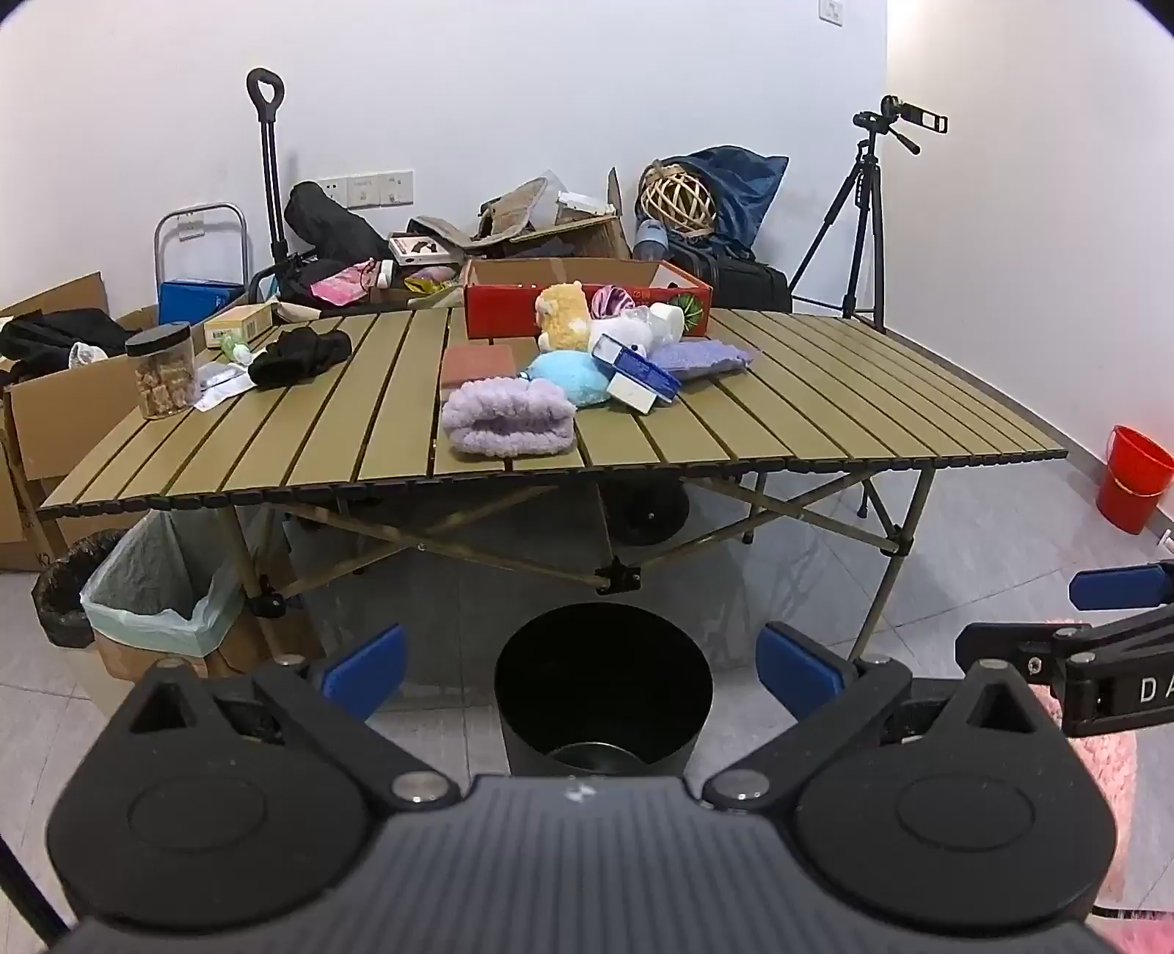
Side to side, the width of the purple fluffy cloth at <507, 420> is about 2.4 inches.
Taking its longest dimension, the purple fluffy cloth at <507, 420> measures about 4.0 inches.
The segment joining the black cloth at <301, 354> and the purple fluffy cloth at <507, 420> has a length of 12.2 inches.
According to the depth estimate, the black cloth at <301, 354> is 21.6 inches from the camera.
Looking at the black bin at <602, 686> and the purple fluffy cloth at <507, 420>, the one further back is the black bin.
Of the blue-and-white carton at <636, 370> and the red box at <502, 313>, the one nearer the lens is the blue-and-white carton.
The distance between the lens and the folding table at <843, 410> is 21.6 inches.
